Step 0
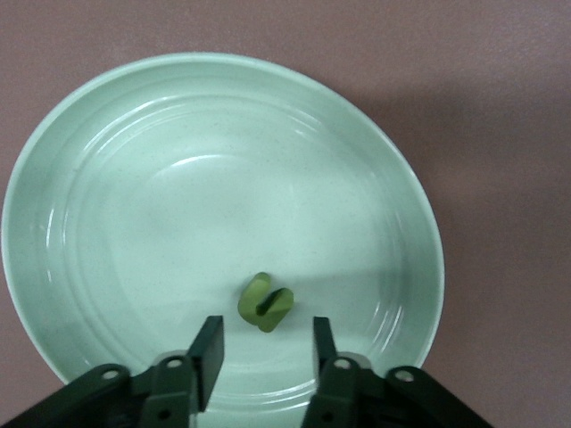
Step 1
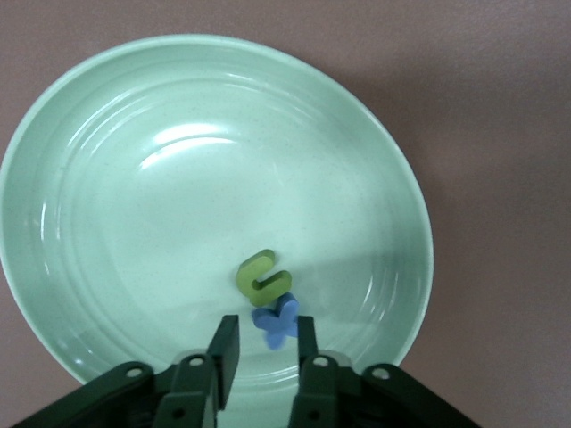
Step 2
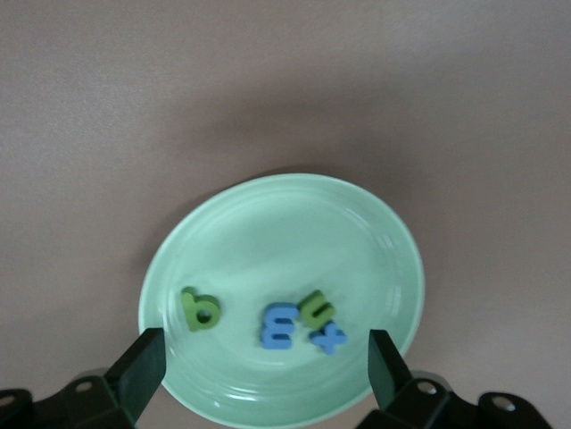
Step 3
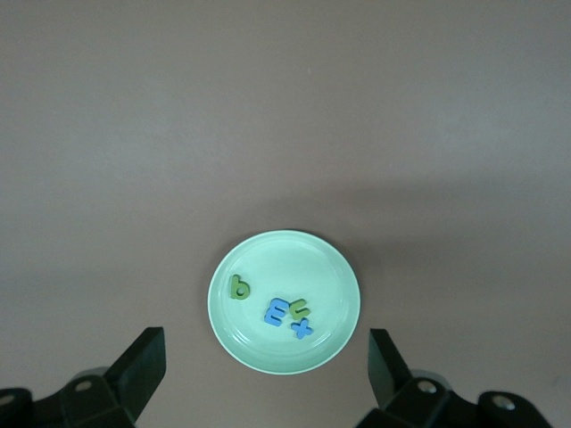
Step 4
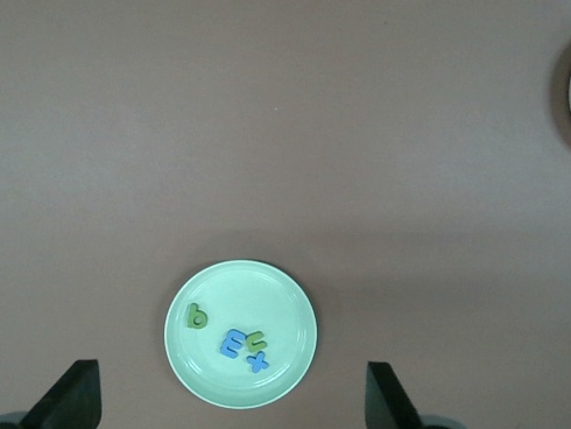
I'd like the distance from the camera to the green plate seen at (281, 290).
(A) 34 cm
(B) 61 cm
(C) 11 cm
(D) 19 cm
B
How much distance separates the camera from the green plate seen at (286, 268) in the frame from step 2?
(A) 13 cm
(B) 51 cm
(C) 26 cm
C
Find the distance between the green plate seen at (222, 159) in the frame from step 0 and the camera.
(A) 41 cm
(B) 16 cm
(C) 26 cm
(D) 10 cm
B
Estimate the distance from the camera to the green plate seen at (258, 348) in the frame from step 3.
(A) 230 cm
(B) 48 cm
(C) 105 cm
B
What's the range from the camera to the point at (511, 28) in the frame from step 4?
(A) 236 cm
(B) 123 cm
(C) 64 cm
C
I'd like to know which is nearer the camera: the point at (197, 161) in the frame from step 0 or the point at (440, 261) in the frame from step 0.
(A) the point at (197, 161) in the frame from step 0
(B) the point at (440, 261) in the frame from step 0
B
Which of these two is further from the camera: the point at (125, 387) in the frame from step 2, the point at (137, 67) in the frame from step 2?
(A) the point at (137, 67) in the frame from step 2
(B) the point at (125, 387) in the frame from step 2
A
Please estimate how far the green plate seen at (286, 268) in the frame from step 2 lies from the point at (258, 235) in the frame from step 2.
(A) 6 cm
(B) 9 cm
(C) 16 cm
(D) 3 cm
D
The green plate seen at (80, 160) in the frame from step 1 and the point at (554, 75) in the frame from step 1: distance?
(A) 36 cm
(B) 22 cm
B
